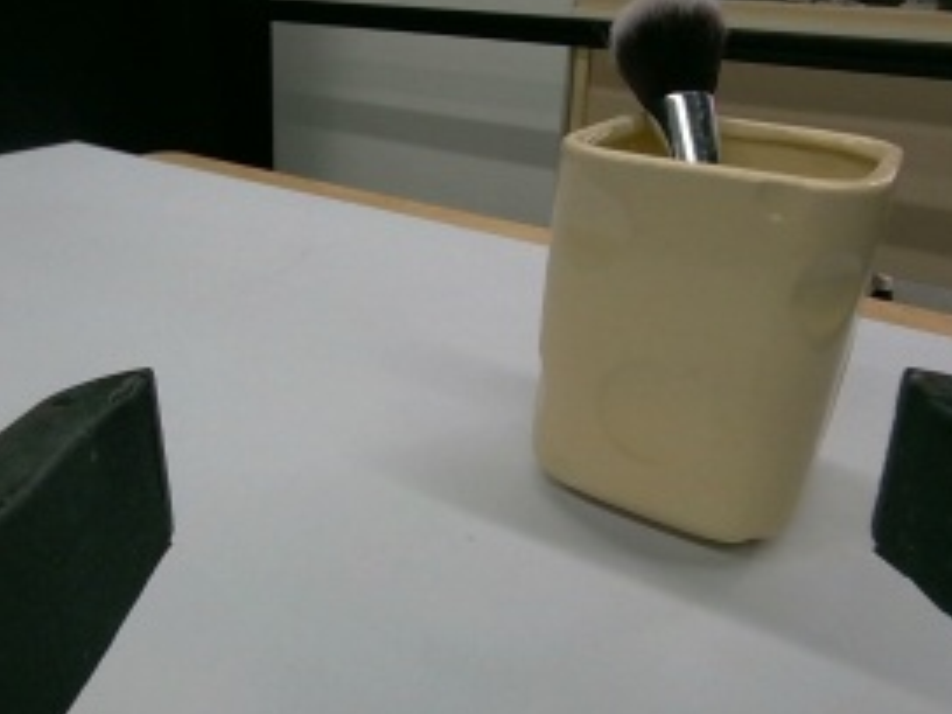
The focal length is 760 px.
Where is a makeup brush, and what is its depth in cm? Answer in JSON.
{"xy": [670, 29], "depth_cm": 22.9}
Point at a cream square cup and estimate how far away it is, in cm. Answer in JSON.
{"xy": [708, 257], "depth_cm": 18.3}
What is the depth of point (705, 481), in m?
0.205
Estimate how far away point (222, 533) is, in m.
0.218
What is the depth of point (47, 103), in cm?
137.9
